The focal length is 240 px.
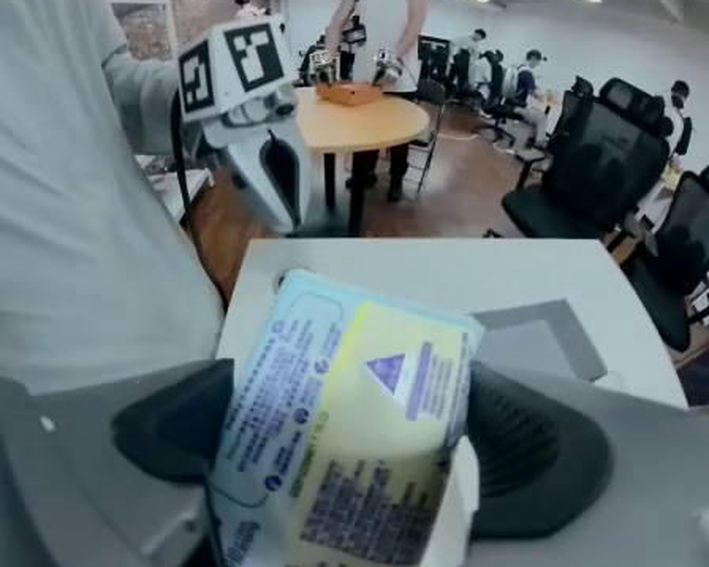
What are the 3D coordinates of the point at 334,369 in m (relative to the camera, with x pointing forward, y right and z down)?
(0.074, -0.006, 0.027)

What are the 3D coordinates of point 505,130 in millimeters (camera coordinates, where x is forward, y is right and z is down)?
(3080, 2543, -2464)

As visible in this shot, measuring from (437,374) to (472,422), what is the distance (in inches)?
1.04

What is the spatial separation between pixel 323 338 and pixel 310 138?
0.791m

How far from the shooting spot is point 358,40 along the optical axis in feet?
3.049

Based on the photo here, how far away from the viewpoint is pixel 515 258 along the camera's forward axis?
39.6 cm

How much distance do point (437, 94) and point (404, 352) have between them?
236.7 cm

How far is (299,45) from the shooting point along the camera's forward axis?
3424 millimetres

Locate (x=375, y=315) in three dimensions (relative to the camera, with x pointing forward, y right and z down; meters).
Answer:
(0.082, 0.007, 0.011)

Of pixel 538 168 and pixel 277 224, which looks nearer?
pixel 277 224

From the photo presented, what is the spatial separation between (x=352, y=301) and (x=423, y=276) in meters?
0.301

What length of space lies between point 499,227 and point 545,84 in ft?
11.374

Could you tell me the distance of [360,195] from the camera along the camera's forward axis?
50.93 inches

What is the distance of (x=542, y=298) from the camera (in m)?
0.344

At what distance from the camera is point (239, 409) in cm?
6.6

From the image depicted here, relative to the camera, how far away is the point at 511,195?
1.016 metres

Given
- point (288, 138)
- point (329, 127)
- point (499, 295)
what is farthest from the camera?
point (329, 127)

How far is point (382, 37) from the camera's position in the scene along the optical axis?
0.882m

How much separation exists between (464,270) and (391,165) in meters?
1.715

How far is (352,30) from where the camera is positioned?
0.893 metres

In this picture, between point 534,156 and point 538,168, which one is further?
point 538,168

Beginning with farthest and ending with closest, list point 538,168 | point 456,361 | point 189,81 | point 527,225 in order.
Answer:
point 538,168 → point 527,225 → point 189,81 → point 456,361

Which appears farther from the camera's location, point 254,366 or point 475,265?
point 475,265
